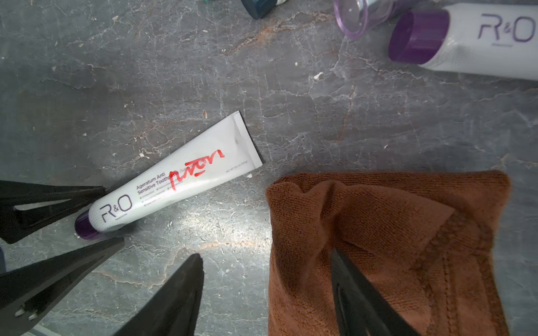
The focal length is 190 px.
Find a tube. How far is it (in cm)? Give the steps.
Location: (219, 155)
Endpoints: (75, 222), (250, 138)
Apparent span = √((250 - 75)² + (222 - 138)²) = 194 px
Physical span ≈ 17.0 cm
Distance = focal length · physical span / apparent span = 190 · 17.0 / 194 = 16.6 cm
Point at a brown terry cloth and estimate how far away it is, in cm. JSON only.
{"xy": [413, 225], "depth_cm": 10.2}
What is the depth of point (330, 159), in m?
0.15
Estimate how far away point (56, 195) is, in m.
0.16
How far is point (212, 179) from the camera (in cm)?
17.1
